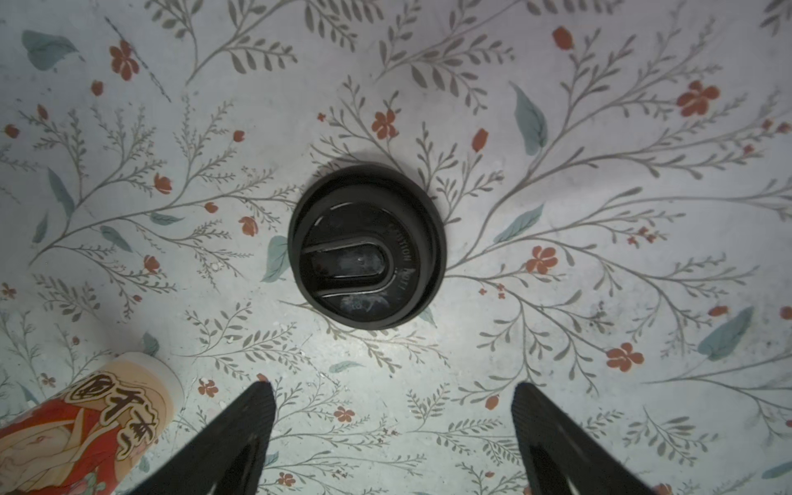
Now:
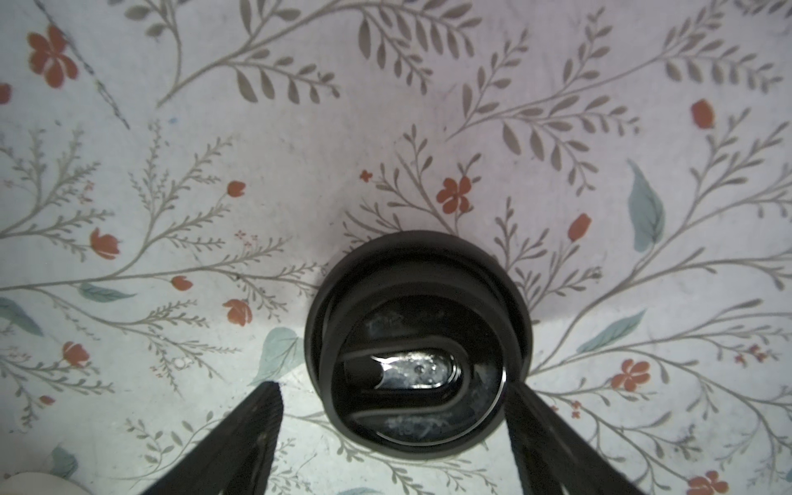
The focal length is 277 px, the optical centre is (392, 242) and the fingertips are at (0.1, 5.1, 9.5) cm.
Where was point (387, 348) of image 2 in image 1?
[334, 244]
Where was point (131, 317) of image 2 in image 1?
[182, 234]
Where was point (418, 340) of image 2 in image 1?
[354, 237]
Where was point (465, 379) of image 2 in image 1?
[390, 266]
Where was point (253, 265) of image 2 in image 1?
[255, 190]
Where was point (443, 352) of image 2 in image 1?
[375, 246]
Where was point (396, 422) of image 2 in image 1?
[349, 299]
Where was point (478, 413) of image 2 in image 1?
[406, 292]
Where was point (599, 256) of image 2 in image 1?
[499, 162]
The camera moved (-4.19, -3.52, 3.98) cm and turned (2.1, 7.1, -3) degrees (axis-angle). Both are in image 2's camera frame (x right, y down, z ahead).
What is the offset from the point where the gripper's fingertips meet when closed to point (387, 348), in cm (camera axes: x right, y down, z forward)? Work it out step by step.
Match in image 1: (334, 244)
Lens distortion: small
Corrected for the turn = (334, 244) rotated by (-2.1, -7.1, 3) degrees = (297, 250)
Parallax in y = 250 - 348 = -98 px
Pixels from centre = 250 - 242 = 8 px
Depth = (focal length * move down - pixels from centre * move ahead) / parallax = (277 * (-3.52) - 8 * 3.98) / (-98) = (-975.04 - 31.84) / (-98) = -1006.88 / (-98) = 10.3 cm
Right of the camera: about -0.2 cm
Down from the camera: about 3.7 cm
Offset = (right, down, depth) - fingertips = (-0.2, 3.7, 10.3) - (0.1, 5.1, 9.5) = (-0.3, -1.4, 0.8) cm
Would closing now pinch that exact spot? maybe
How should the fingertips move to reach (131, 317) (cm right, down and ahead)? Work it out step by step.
Match in image 1: (182, 234)
Lens distortion: small
Corrected for the turn = (182, 234) rotated by (-2.1, -7.1, 3) degrees = (123, 231)
Parallax in y = 231 - 317 = -86 px
Pixels from centre = 231 - 242 = -11 px
Depth = (focal length * move down - pixels from centre * move ahead) / parallax = (277 * (-3.52) - (-11) * 3.98) / (-86) = (-975.04 - (-43.78)) / (-86) = -931.26 / (-86) = 10.8 cm
Right of the camera: about -10.2 cm
Down from the camera: about 2.7 cm
Offset = (right, down, depth) - fingertips = (-10.2, 2.7, 10.8) - (0.1, 5.1, 9.5) = (-10.3, -2.4, 1.3) cm
Would closing now pinch that exact spot? no
